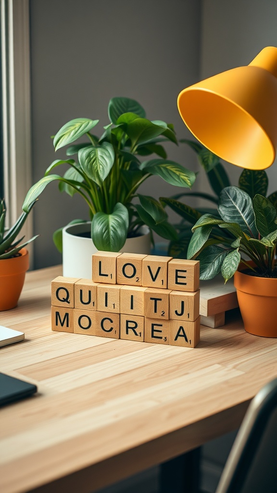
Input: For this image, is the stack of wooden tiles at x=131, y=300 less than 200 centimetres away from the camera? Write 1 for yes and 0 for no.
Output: 1
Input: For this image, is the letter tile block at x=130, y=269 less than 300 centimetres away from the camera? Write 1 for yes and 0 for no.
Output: 1
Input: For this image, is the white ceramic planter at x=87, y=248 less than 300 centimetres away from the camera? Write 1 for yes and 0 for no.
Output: 1
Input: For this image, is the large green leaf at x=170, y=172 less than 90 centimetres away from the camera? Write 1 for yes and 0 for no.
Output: 0
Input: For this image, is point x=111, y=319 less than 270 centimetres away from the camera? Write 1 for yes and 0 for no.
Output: 1
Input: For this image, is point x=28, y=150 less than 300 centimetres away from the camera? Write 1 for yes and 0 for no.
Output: 1
